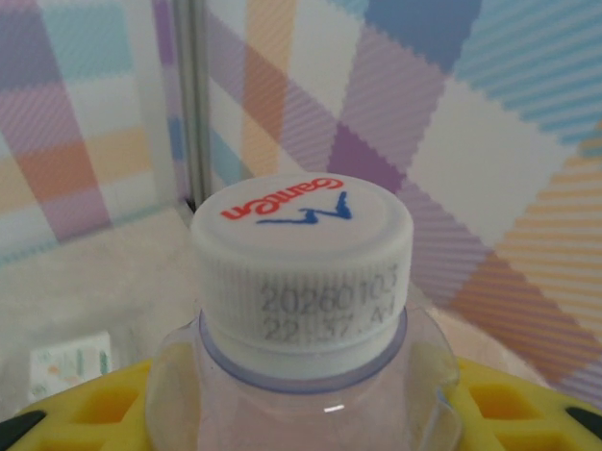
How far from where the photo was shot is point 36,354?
0.442 metres

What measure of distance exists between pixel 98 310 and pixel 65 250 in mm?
134

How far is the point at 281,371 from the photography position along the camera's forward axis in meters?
0.066

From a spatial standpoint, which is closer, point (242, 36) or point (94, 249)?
point (242, 36)

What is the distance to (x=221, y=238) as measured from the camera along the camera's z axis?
6.5cm

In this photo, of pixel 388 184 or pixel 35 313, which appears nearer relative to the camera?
pixel 388 184

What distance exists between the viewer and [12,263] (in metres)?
0.574

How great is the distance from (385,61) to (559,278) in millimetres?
194

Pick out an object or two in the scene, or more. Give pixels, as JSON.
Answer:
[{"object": "clear bottle", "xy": [301, 283]}]

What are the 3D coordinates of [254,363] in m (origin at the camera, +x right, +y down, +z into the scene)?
(-0.008, 0.025, 0.067)

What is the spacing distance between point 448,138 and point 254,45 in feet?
0.856

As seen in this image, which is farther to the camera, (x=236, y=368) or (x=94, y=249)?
(x=94, y=249)

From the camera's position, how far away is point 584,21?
0.186 meters

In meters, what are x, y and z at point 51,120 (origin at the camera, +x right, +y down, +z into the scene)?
(-0.333, -0.140, 0.495)

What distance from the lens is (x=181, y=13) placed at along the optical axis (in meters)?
0.472

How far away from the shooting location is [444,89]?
0.843ft

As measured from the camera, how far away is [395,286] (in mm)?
66

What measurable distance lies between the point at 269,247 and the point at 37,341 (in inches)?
22.99
